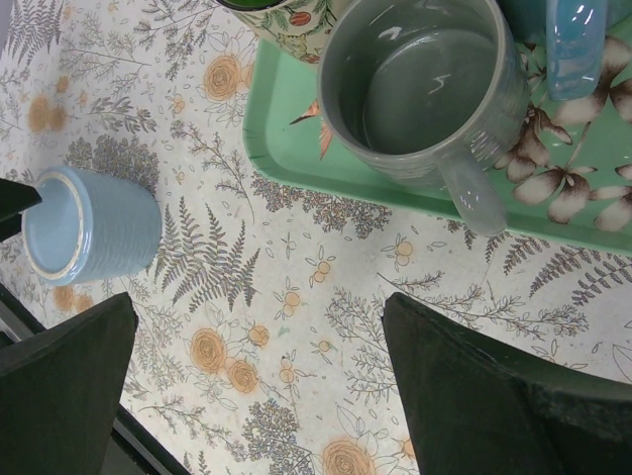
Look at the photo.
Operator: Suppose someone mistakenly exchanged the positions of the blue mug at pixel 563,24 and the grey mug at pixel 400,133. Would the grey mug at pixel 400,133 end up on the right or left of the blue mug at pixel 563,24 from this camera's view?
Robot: right
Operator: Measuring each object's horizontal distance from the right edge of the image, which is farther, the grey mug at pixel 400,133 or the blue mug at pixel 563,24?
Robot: the grey mug
